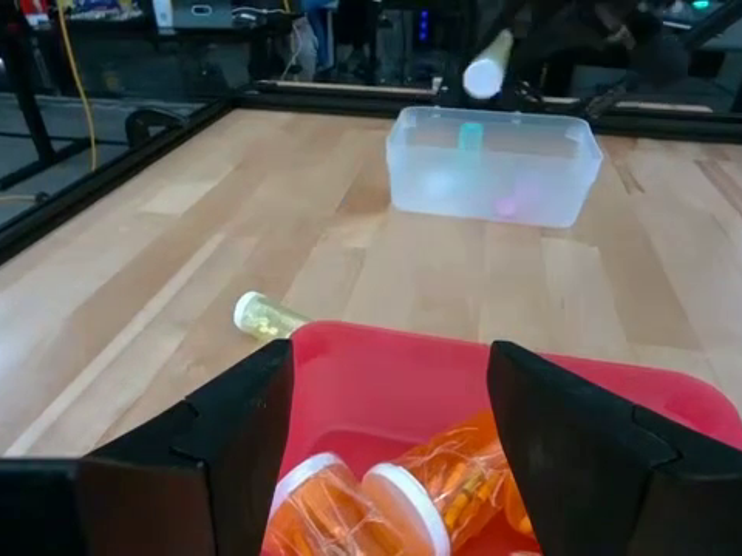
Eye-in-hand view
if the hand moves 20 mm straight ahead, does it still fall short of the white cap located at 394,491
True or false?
true
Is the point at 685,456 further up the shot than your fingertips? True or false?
False.
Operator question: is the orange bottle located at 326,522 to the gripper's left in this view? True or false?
true
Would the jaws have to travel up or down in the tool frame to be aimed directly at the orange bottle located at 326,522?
Down.
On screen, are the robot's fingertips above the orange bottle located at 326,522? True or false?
True.
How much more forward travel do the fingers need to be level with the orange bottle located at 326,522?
Roughly 4.4 cm.
